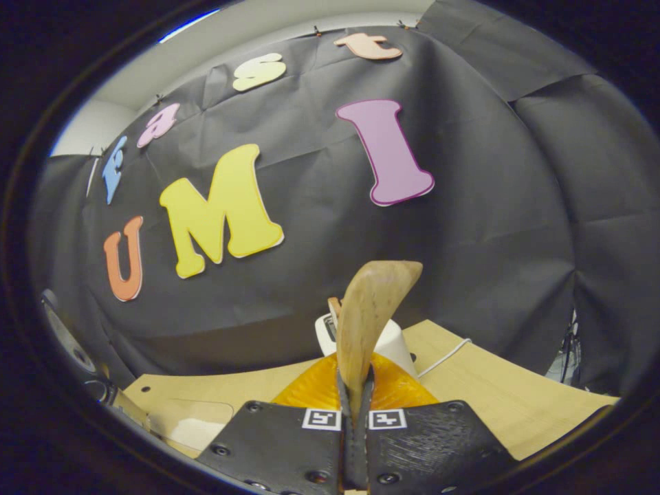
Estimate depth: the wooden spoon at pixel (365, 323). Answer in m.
0.090 meters

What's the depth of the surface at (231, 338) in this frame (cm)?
51.9 centimeters

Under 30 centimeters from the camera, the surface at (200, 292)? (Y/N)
N

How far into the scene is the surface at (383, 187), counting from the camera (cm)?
46.8 centimeters

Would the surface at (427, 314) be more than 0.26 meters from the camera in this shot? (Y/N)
Y

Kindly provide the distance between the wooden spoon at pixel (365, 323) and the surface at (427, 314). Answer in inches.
21.7 inches

